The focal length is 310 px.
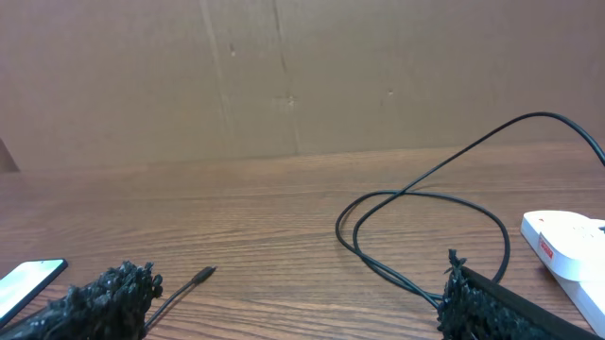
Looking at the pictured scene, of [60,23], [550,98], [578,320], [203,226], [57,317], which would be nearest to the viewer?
[57,317]

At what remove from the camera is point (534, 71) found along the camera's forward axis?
0.51m

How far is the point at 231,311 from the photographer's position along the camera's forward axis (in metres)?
0.32

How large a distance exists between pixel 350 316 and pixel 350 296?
2.5cm

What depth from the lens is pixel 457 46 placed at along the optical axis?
516 mm

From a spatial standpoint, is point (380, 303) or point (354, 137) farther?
point (354, 137)

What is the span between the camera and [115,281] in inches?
3.05

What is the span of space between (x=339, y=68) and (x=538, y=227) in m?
0.40

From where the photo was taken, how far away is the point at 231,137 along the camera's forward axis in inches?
26.66

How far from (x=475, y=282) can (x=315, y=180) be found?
464 millimetres

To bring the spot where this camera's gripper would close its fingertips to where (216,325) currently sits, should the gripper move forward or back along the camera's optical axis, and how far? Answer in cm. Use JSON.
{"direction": "forward", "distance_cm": 20.9}

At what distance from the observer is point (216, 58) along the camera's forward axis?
2.000ft

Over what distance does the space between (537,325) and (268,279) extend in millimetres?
315

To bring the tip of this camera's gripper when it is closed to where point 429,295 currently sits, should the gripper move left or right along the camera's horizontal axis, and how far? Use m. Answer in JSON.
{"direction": "right", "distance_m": 0.126}

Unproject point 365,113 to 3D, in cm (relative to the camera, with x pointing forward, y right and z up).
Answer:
(59.7, 12.7, 10.6)

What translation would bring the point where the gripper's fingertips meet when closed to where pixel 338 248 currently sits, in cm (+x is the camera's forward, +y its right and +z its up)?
(28.2, 4.8, -6.4)

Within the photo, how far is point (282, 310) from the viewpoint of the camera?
30.9 cm

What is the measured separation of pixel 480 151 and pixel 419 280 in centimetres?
34.2

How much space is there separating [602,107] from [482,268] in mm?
426

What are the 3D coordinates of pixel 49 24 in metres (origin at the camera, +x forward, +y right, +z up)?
(0.651, -0.536, 0.310)

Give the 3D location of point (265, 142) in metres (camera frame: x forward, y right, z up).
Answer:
(0.666, -0.075, 0.057)

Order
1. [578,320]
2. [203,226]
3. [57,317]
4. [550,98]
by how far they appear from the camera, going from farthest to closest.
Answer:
[550,98] → [203,226] → [578,320] → [57,317]

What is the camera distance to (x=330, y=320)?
28.9cm

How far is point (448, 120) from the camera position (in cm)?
56.9

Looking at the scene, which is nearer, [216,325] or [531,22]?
[216,325]

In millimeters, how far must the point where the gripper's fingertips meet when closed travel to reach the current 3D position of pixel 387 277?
262

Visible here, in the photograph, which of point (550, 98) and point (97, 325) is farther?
point (550, 98)
